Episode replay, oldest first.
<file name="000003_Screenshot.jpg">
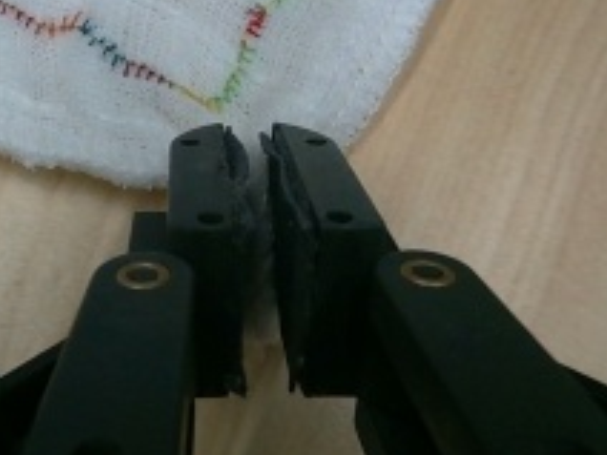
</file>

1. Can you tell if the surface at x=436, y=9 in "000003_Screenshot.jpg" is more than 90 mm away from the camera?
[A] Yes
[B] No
[A] Yes
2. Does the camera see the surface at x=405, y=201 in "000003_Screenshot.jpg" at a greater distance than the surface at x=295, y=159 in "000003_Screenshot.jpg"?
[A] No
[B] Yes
[B] Yes
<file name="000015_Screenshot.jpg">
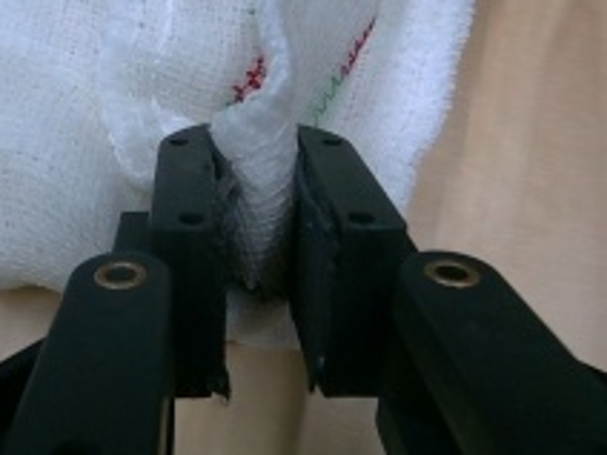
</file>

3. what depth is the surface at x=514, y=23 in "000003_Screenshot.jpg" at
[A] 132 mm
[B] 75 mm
[A] 132 mm
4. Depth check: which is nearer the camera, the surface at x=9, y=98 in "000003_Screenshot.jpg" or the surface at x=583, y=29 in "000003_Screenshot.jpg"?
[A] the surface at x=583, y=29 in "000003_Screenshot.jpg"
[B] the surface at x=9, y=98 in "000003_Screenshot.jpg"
[B] the surface at x=9, y=98 in "000003_Screenshot.jpg"
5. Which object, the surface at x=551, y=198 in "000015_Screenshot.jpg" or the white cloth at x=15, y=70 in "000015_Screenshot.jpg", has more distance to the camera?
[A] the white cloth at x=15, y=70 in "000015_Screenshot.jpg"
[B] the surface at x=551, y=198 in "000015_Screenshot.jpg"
[B] the surface at x=551, y=198 in "000015_Screenshot.jpg"
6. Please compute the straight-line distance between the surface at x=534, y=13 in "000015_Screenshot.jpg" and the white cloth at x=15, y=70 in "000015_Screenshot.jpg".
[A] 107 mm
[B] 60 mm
[A] 107 mm
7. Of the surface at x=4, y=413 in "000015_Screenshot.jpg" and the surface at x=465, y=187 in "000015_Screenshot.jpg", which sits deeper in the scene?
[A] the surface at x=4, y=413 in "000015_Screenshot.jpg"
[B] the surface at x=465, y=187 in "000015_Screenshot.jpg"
[B] the surface at x=465, y=187 in "000015_Screenshot.jpg"
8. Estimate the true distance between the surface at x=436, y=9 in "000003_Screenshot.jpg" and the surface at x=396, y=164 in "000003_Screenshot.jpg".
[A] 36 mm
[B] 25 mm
[A] 36 mm
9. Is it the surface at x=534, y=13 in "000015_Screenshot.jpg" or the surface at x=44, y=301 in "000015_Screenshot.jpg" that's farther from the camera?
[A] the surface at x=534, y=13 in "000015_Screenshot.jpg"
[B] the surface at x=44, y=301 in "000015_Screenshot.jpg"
[A] the surface at x=534, y=13 in "000015_Screenshot.jpg"
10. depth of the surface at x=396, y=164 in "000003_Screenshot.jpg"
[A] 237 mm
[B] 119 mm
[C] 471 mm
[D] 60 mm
[B] 119 mm
